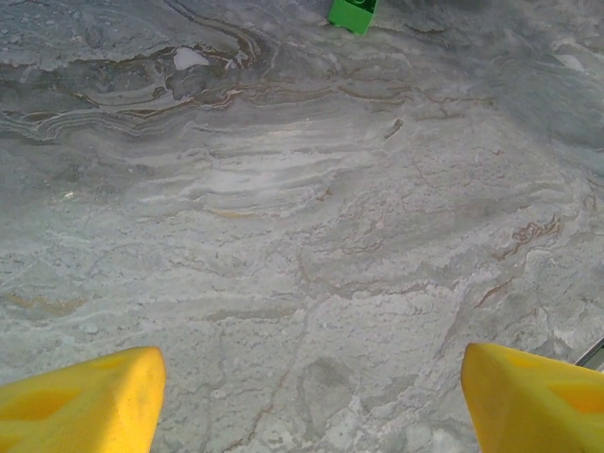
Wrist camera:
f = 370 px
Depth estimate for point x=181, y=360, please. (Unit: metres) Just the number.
0.178
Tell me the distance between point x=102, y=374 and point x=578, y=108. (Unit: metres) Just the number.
0.419
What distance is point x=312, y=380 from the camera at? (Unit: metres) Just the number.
0.191
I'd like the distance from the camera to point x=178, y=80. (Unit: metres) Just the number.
0.234
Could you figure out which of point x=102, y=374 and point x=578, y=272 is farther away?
point x=578, y=272
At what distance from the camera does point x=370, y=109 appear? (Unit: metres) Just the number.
0.269
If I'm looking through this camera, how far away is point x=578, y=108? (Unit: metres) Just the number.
0.339
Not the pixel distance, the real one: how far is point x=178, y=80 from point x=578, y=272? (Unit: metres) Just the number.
0.308
